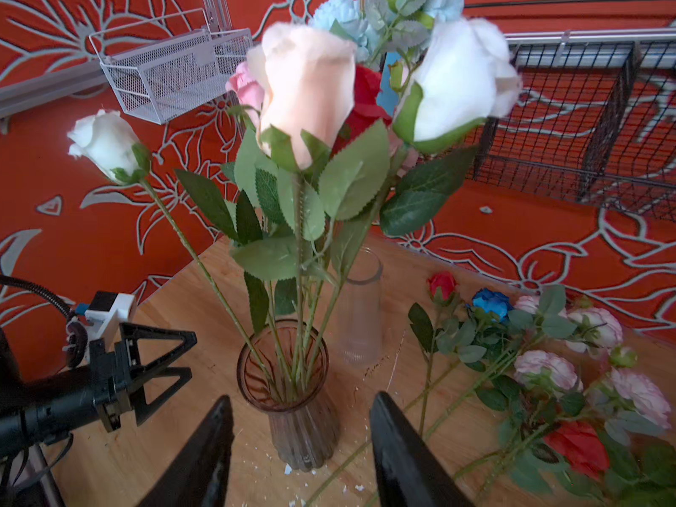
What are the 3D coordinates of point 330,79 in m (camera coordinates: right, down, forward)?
(-0.003, -0.064, 0.110)

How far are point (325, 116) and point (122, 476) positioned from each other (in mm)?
569

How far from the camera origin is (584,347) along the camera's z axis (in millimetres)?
526

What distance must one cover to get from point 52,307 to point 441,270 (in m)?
0.824

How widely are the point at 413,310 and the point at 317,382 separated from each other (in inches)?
13.55

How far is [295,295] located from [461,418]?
1.193 ft

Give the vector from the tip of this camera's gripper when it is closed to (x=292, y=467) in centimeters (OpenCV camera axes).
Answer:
(-5.3, 23.0, 30.3)

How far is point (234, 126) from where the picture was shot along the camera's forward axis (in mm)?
760

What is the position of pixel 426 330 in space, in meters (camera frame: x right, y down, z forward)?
(0.161, 0.133, 0.557)

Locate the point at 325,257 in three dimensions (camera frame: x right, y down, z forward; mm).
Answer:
(-11, 2, 213)

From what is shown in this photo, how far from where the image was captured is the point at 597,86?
399mm

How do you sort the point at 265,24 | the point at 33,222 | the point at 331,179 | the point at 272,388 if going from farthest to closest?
the point at 265,24 > the point at 33,222 > the point at 272,388 > the point at 331,179

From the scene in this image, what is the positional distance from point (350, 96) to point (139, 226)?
0.691 metres

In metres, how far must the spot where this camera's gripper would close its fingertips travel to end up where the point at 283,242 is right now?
0.115

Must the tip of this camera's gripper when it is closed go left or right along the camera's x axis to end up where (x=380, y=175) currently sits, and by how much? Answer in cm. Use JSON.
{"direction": "right", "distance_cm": 3.4}

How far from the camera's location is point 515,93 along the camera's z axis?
0.134 m

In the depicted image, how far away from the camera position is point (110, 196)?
547mm

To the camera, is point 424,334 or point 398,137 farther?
point 424,334

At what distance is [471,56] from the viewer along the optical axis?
4.68 inches

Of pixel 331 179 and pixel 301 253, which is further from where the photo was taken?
pixel 301 253

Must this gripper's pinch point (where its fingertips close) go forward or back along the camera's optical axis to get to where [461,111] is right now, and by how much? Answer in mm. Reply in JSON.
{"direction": "forward", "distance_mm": 37}

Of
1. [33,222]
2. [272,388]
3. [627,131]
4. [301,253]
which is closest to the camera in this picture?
[301,253]

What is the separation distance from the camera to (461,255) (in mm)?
672

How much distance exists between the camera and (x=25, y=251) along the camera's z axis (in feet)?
1.487

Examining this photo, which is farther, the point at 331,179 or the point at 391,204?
the point at 391,204

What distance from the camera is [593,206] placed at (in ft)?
1.617

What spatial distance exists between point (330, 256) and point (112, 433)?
0.519 m
